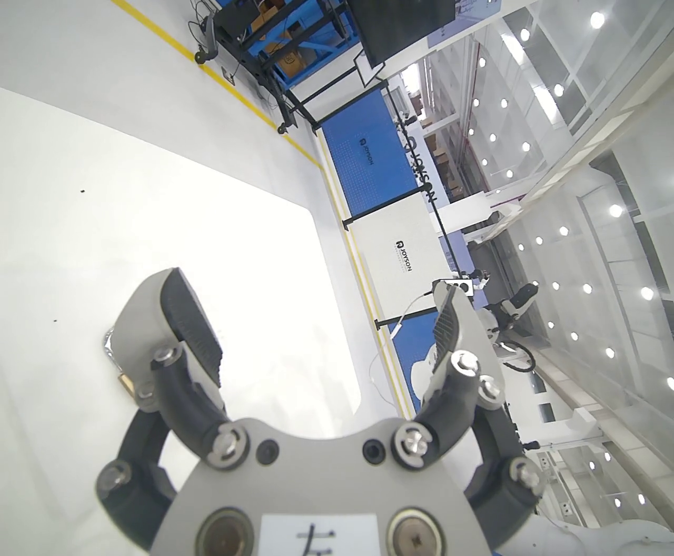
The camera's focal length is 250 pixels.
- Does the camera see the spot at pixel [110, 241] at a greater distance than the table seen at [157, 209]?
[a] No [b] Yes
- [a] No
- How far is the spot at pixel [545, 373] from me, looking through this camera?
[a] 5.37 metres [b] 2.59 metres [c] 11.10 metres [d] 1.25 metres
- [a] 5.37 metres
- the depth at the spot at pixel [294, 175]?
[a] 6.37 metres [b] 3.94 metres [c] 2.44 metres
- [c] 2.44 metres
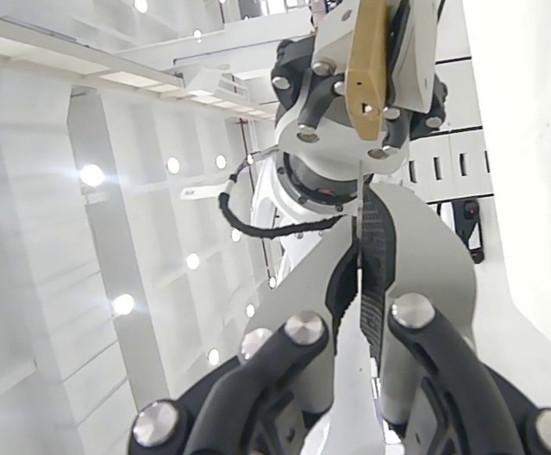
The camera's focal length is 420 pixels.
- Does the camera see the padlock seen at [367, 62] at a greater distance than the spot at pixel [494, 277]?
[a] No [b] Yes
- [a] No
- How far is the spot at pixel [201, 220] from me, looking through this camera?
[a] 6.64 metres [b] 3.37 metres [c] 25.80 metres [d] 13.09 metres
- [a] 6.64 metres
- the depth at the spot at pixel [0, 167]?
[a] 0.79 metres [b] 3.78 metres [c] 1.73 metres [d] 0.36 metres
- [b] 3.78 metres
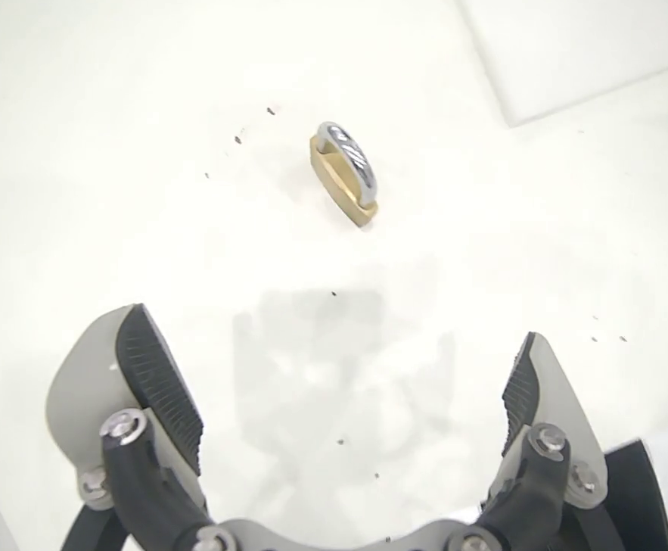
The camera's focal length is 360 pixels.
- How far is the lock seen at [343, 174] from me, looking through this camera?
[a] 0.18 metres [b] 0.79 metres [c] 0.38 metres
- [a] 0.18 metres
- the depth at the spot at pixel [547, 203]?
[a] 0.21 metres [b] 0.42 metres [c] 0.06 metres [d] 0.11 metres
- [a] 0.21 metres
